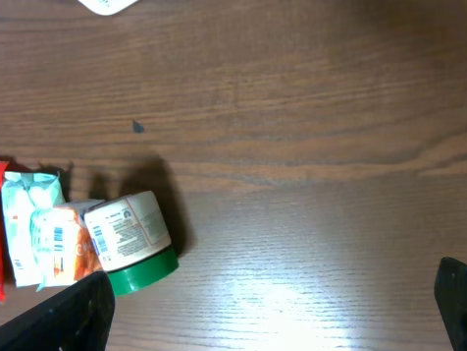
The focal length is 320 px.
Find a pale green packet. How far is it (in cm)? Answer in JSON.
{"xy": [31, 190], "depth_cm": 34.0}
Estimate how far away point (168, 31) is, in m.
0.330
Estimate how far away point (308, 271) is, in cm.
32.1
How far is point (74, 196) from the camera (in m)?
0.359
